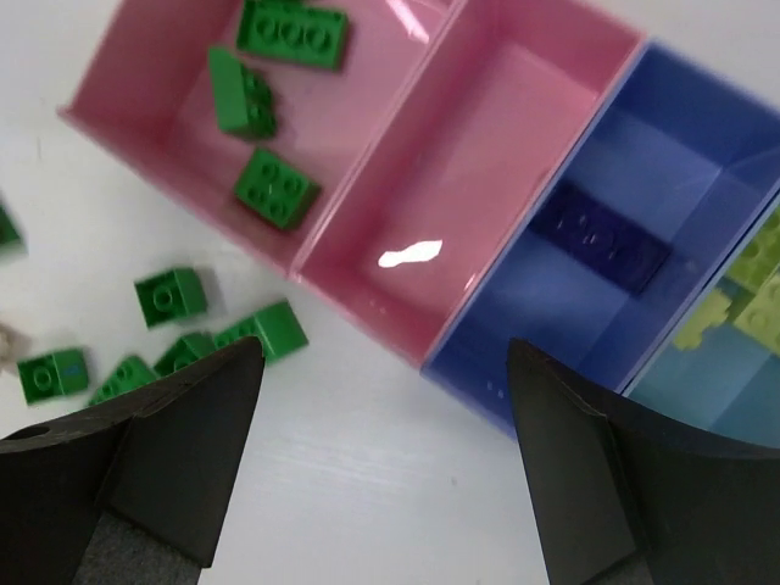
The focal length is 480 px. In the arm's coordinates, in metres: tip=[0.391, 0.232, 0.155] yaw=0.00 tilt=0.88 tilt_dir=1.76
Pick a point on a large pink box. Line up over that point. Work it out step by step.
Large pink box: at (458, 104)
Where the gripper would land: (442, 319)
Gap right in the image ~ 0.010 m
Gap up in the image ~ 0.122 m
Image right, in the arm's axes = (cos(yaw), sin(yaw)) = (cos(0.00), sin(0.00)) = (1.000, 0.000)
Image up, in the arm's axes = (-sin(yaw), cos(yaw)) = (0.000, 1.000)
Move = gap right * image right + gap up * image up = 0.010 * (1.000, 0.000) + 0.122 * (0.000, 1.000) = (0.010, 0.122) m
New position = tip + move = (0.391, 0.232) + (0.010, 0.122) = (0.401, 0.354) m
Length of the move = sqrt(0.010**2 + 0.122**2) = 0.122 m
Lined up before moving (within 0.02 m)? 0.122 >= 0.02, so no
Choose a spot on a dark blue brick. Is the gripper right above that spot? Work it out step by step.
Dark blue brick: at (594, 234)
Where the gripper would land: (442, 319)
Gap right in the image ~ 0.082 m
Gap up in the image ~ 0.047 m
Image right, in the arm's axes = (cos(yaw), sin(yaw)) = (cos(0.00), sin(0.00)) = (1.000, 0.000)
Image up, in the arm's axes = (-sin(yaw), cos(yaw)) = (0.000, 1.000)
Move = gap right * image right + gap up * image up = 0.082 * (1.000, 0.000) + 0.047 * (0.000, 1.000) = (0.082, 0.047) m
New position = tip + move = (0.391, 0.232) + (0.082, 0.047) = (0.473, 0.279) m
Length of the move = sqrt(0.082**2 + 0.047**2) = 0.095 m
Lined up (within 0.02 m)? 0.095 >= 0.02, so no
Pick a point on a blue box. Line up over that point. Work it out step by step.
Blue box: at (678, 155)
Where the gripper would land: (442, 319)
Gap right in the image ~ 0.126 m
Gap up in the image ~ 0.090 m
Image right, in the arm's axes = (cos(yaw), sin(yaw)) = (cos(0.00), sin(0.00)) = (1.000, 0.000)
Image up, in the arm's axes = (-sin(yaw), cos(yaw)) = (0.000, 1.000)
Move = gap right * image right + gap up * image up = 0.126 * (1.000, 0.000) + 0.090 * (0.000, 1.000) = (0.126, 0.090) m
New position = tip + move = (0.391, 0.232) + (0.126, 0.090) = (0.517, 0.322) m
Length of the move = sqrt(0.126**2 + 0.090**2) = 0.155 m
Lined up before moving (within 0.02 m)? 0.155 >= 0.02, so no
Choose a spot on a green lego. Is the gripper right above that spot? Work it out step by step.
Green lego: at (272, 188)
Where the gripper would land: (442, 319)
Gap right in the image ~ -0.097 m
Gap up in the image ~ 0.075 m
Image right, in the arm's axes = (cos(yaw), sin(yaw)) = (cos(0.00), sin(0.00)) = (1.000, 0.000)
Image up, in the arm's axes = (-sin(yaw), cos(yaw)) = (0.000, 1.000)
Move = gap right * image right + gap up * image up = -0.097 * (1.000, 0.000) + 0.075 * (0.000, 1.000) = (-0.097, 0.075) m
New position = tip + move = (0.391, 0.232) + (-0.097, 0.075) = (0.294, 0.307) m
Length of the move = sqrt((-0.097)**2 + 0.075**2) = 0.123 m
Lined up (within 0.02 m)? 0.123 >= 0.02, so no
